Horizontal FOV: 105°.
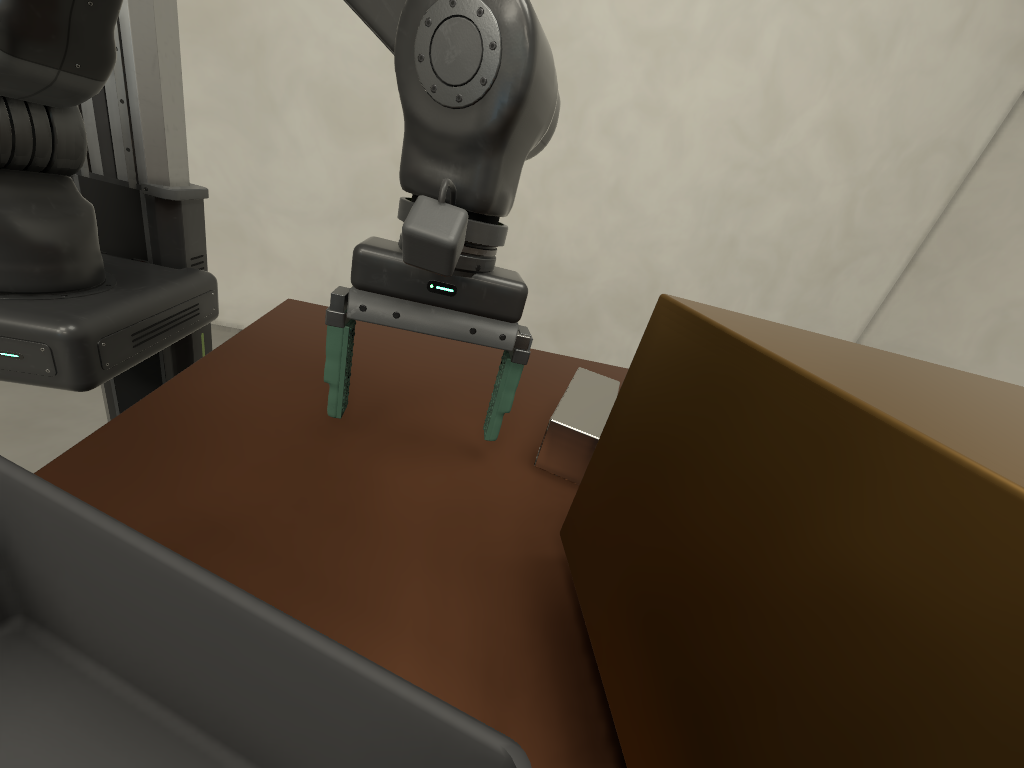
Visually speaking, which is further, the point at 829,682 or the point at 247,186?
the point at 247,186

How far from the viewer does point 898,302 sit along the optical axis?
2770 millimetres

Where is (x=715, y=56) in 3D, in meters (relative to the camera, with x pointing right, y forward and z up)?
(1.065, 2.075, 1.714)

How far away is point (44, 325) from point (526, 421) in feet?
1.72

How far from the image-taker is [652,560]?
0.16 metres

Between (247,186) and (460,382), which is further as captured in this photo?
(247,186)

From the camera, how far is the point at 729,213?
2.45 m

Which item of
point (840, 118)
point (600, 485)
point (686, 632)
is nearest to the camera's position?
point (686, 632)

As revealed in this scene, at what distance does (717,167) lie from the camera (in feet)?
7.62

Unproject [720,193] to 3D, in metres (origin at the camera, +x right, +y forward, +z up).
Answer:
(1.257, 2.390, 1.148)

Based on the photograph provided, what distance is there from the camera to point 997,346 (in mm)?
2249

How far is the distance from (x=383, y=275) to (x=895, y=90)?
3418mm

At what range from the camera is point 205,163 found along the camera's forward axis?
79.44 inches

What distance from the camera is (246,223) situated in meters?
2.16

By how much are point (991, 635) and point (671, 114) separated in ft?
8.89

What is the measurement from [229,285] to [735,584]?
2.83 metres

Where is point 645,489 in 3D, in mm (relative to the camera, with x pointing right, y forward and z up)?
(58, 172, -46)

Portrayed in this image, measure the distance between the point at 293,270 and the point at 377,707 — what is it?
8.605ft

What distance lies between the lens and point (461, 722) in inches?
3.68

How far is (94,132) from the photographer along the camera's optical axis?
565mm

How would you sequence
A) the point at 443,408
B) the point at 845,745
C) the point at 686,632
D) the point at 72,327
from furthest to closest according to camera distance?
the point at 72,327 > the point at 443,408 > the point at 686,632 > the point at 845,745

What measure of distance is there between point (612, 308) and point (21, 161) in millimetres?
2528

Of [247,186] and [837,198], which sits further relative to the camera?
[837,198]
